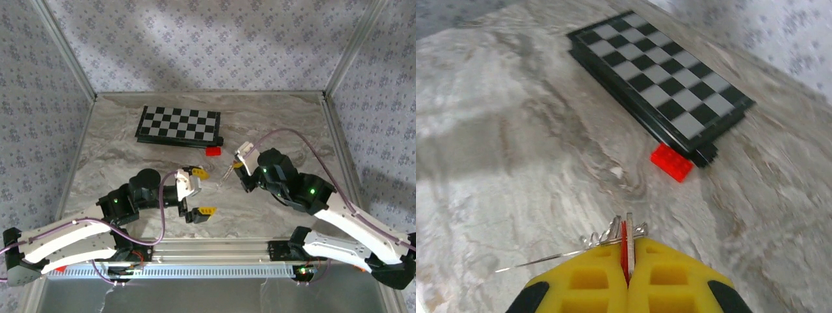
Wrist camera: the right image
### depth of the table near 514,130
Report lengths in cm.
about 43.4 centimetres

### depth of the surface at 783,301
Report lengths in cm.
about 32.5 centimetres

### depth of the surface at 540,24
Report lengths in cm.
about 59.9 centimetres

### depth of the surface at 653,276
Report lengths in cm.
about 7.1 centimetres

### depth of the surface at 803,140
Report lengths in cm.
about 47.0 centimetres

